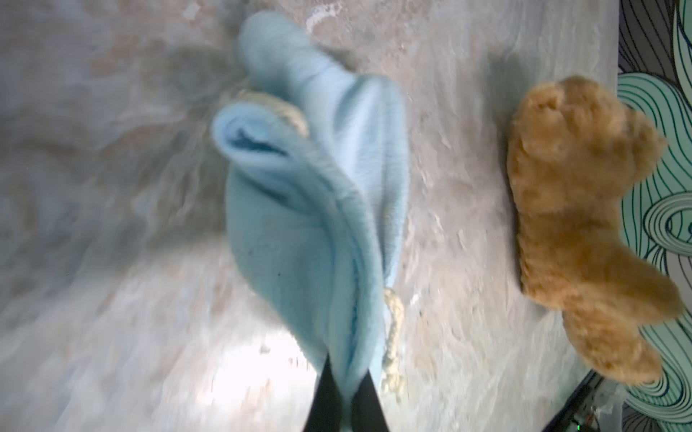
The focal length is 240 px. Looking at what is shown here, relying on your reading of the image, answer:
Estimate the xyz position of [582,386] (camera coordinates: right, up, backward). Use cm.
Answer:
(43.9, -27.9, -43.9)

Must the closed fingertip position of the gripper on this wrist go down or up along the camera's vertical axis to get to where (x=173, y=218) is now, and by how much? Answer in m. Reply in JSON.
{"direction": "up", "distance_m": 0.053}

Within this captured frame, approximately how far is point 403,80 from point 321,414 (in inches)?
8.50

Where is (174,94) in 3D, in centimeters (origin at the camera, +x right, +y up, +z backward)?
(-8.7, 6.3, -12.7)

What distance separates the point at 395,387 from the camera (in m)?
0.21

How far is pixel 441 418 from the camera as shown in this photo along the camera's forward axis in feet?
0.82

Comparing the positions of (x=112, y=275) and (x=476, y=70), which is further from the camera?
(x=476, y=70)

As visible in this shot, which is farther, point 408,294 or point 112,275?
point 408,294

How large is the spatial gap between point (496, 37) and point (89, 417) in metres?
0.42

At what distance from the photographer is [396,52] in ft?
0.64

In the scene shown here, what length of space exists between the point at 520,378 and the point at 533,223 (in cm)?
21.0

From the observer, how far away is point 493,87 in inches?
10.23

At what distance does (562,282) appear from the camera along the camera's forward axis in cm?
24.3

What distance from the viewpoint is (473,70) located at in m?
0.24

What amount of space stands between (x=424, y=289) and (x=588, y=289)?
0.461 ft

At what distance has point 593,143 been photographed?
0.657 feet

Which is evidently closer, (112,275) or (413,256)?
(112,275)

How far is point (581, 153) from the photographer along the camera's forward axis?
20.3 cm

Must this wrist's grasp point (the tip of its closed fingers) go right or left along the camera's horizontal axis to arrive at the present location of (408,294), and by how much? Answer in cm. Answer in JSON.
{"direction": "right", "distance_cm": 6.1}

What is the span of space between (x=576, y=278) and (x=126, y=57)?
35.8 cm

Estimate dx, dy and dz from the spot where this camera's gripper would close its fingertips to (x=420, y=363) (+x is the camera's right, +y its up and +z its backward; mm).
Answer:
(75, -73, -135)

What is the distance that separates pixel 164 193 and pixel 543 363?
50.3 cm

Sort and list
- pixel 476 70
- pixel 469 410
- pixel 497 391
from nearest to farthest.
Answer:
pixel 476 70 → pixel 469 410 → pixel 497 391

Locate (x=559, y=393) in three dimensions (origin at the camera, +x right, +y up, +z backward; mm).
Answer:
(357, -261, -394)

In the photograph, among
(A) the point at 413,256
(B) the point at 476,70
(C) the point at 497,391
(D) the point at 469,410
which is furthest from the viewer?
(C) the point at 497,391

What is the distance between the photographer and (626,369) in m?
0.25

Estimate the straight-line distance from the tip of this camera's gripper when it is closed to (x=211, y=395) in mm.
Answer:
101
